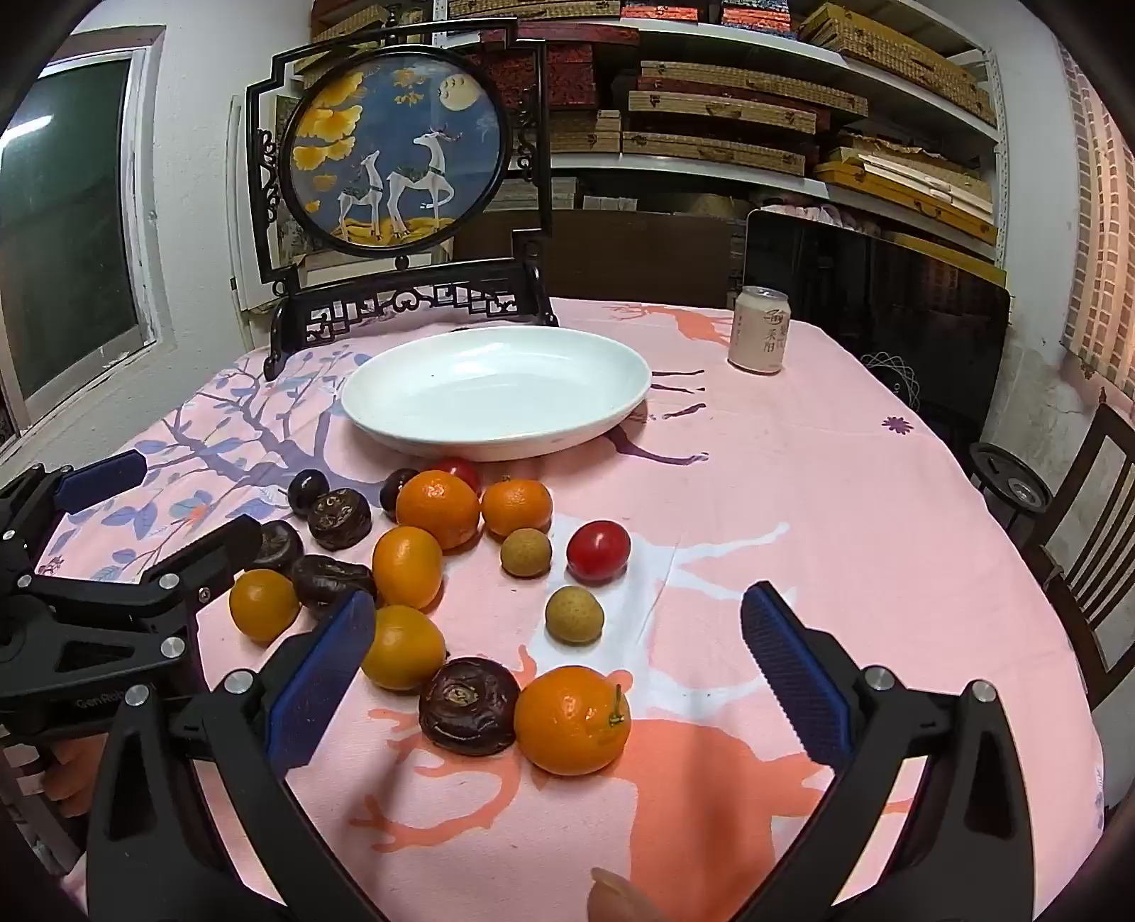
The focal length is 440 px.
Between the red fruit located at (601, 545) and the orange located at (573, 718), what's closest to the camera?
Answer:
orange
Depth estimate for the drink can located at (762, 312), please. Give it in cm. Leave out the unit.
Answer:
40.8
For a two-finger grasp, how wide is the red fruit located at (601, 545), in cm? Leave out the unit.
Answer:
3.1
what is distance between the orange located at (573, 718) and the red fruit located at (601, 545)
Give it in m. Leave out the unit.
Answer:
0.095
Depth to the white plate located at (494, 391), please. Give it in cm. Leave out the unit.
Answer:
38.2
